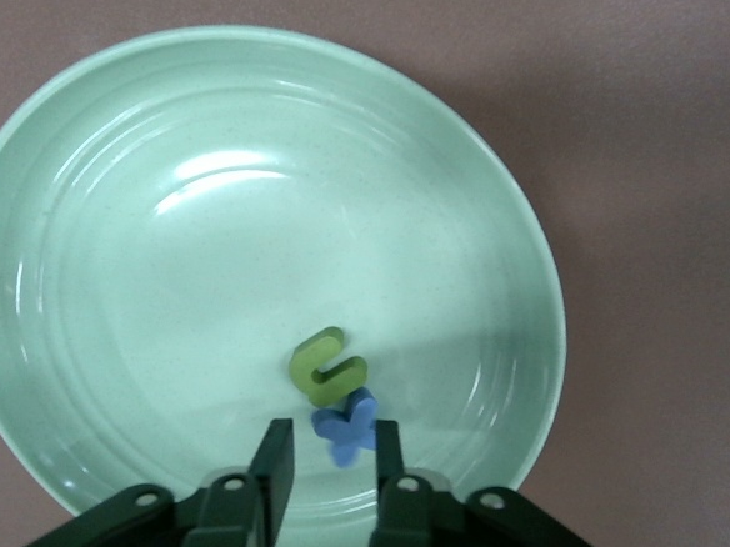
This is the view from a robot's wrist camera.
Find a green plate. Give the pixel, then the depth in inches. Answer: (x=71, y=202), 6.5 inches
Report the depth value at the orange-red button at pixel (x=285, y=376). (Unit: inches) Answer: I'd need a view that shows the orange-red button, and this one doesn't.
